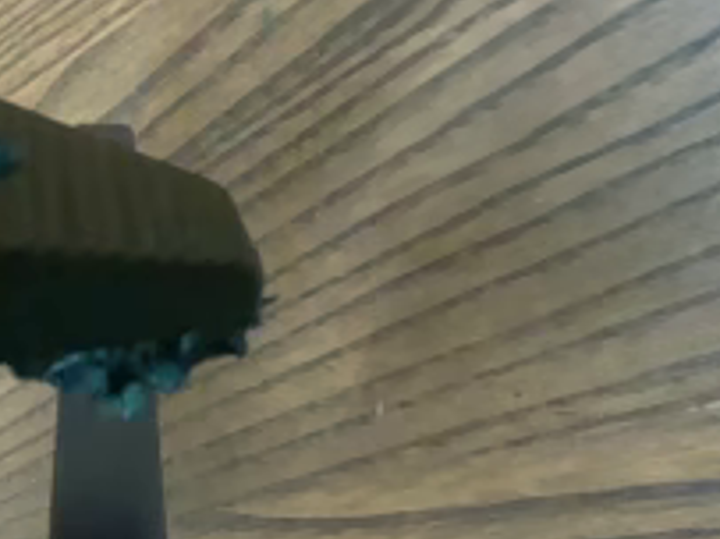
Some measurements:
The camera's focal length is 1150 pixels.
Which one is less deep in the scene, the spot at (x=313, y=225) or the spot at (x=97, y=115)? It looks like the spot at (x=313, y=225) is nearer.
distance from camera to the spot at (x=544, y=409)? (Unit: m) It's 0.211 meters away.
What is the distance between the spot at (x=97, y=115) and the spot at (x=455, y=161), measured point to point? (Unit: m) Close to 0.106 meters.
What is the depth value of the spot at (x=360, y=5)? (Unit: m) Maybe 0.241 meters.
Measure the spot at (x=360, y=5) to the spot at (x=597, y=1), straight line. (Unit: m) Just about 0.050 meters.
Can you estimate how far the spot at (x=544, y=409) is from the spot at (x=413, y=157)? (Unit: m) Around 0.055 meters, point to point.
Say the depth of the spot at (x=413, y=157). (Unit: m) Estimated at 0.231 meters.
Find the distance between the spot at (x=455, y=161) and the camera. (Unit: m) 0.225 meters from the camera.
